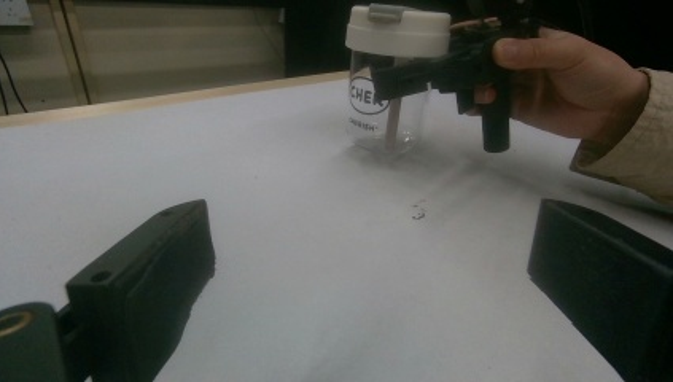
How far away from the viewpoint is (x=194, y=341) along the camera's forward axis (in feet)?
0.489

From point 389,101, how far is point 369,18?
0.207 ft

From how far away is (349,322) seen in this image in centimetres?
16.7

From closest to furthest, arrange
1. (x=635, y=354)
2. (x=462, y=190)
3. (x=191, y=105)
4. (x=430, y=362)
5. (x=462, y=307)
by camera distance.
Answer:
(x=635, y=354) → (x=430, y=362) → (x=462, y=307) → (x=462, y=190) → (x=191, y=105)

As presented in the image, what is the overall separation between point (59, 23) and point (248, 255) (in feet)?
4.560

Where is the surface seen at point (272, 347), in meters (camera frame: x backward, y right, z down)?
(-0.151, -0.028, 0.069)

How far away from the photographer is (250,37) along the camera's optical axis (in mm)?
1660

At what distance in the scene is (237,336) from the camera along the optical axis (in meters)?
0.154

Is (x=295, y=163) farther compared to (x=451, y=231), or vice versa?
(x=295, y=163)

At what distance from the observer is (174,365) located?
139 mm

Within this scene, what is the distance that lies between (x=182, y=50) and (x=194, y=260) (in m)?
1.630

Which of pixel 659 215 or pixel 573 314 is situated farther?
pixel 659 215

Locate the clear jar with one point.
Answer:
[387,110]

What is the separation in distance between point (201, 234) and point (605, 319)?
0.301 ft

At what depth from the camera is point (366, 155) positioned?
12.97 inches

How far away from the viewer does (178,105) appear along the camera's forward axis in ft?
1.275

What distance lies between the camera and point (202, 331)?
0.503 ft

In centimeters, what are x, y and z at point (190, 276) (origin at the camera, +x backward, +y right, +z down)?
(-8.0, -3.4, 2.0)
